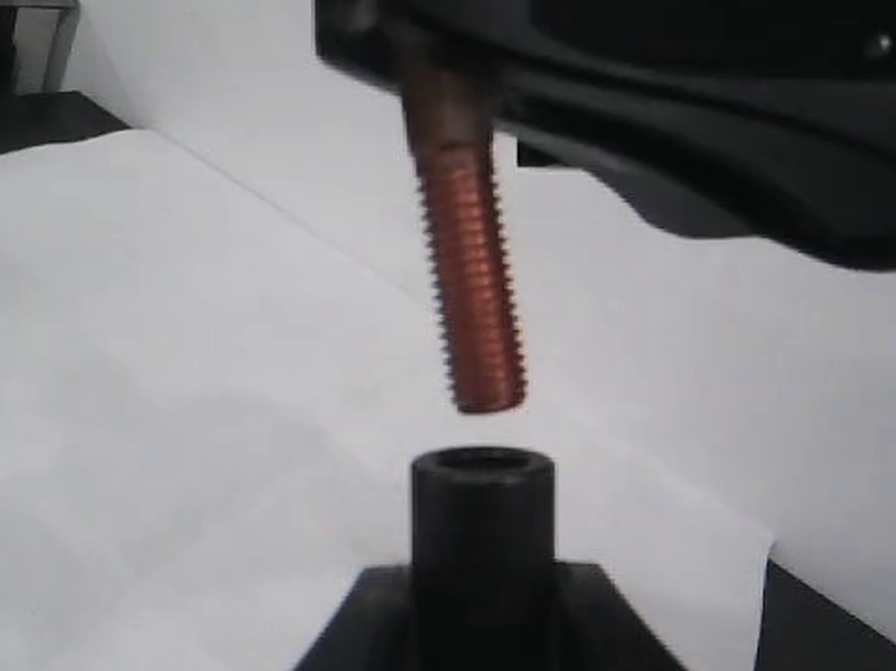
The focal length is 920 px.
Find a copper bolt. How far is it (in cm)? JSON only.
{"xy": [450, 124], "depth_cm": 10.7}
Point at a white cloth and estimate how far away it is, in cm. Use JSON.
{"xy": [154, 405], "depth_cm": 48.6}
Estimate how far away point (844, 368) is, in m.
0.57
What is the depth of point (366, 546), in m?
0.48
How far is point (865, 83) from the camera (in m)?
0.10
